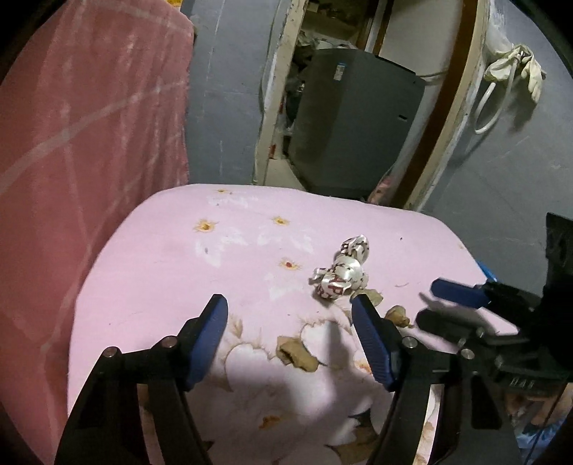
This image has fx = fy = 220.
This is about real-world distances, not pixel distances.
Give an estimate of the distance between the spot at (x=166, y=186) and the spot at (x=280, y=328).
358 millimeters
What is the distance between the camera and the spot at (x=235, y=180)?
637 millimeters
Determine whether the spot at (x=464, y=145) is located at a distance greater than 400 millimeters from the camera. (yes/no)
Yes
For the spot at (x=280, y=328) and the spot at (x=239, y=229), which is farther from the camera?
The spot at (x=239, y=229)
